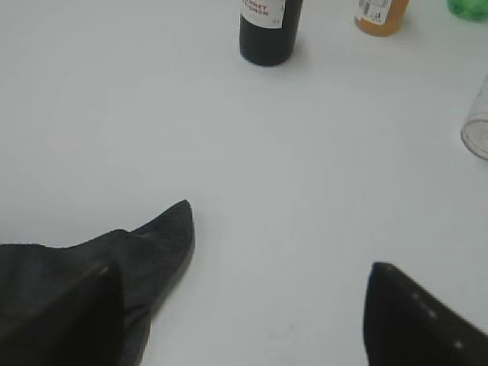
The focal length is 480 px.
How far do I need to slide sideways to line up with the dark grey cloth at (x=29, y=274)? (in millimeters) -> 130 mm left
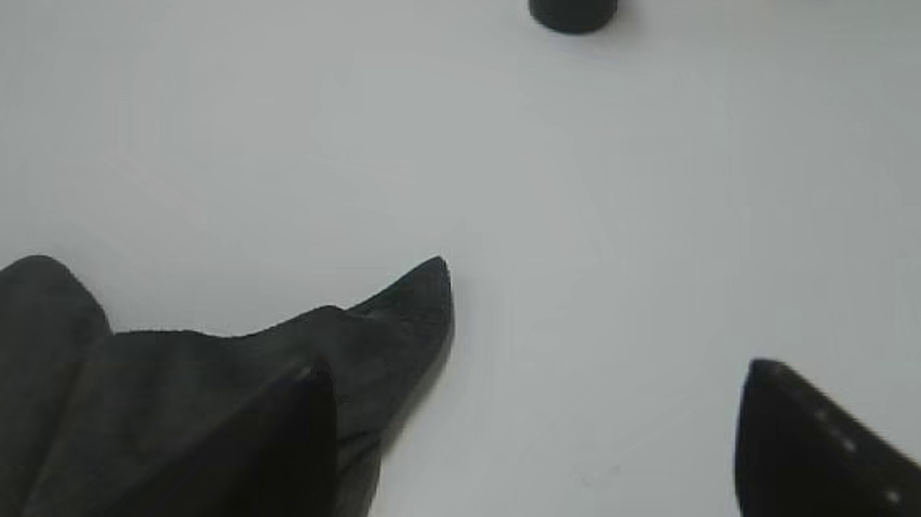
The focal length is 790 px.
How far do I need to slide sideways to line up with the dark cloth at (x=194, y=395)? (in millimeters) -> 124 mm left
